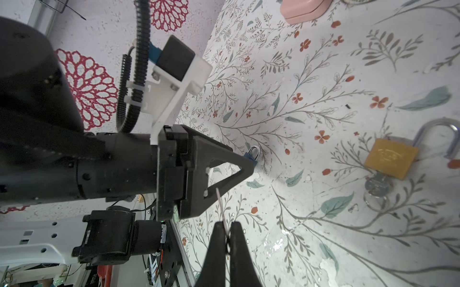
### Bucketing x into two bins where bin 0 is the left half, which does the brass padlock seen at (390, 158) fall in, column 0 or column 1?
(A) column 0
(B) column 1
(B) column 1

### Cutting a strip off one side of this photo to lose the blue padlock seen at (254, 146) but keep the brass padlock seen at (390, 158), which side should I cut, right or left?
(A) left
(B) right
(A) left

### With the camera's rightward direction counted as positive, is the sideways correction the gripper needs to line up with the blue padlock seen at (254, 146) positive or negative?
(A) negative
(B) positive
(B) positive

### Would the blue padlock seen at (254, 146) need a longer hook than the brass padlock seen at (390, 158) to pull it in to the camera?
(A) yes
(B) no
(A) yes

